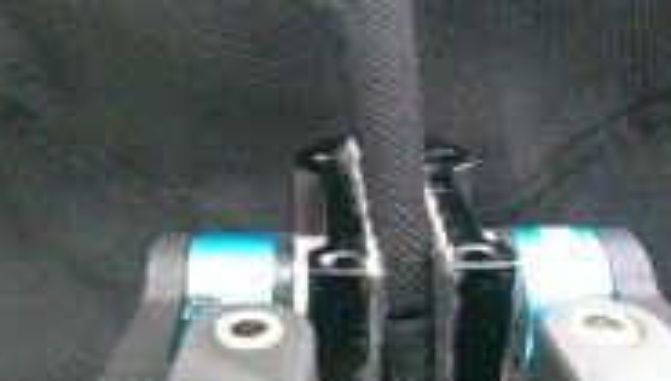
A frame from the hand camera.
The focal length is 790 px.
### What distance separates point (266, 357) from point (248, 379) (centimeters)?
0.3

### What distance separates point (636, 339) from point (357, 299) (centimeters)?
2.8

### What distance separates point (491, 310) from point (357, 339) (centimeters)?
1.5

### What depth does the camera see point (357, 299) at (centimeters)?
8.6

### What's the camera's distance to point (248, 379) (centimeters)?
6.7

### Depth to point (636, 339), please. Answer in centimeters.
7.3

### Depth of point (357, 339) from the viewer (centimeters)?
8.8

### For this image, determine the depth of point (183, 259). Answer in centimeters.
8.7

